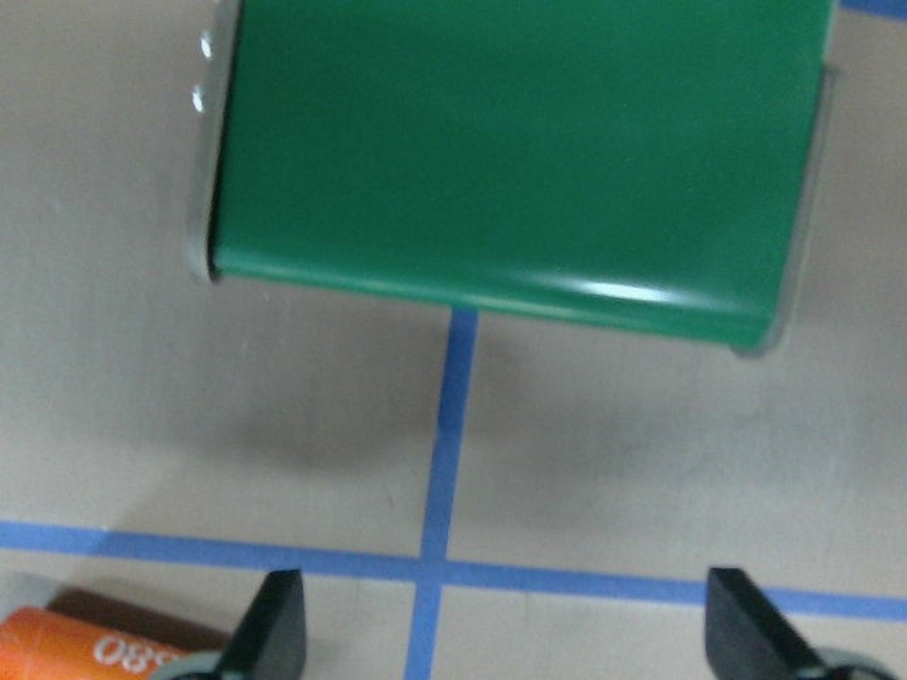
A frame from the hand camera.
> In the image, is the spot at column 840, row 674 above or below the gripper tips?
below
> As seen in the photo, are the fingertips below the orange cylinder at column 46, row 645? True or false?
false
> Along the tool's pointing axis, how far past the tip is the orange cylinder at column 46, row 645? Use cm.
around 4.0 cm
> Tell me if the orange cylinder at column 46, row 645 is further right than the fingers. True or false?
false
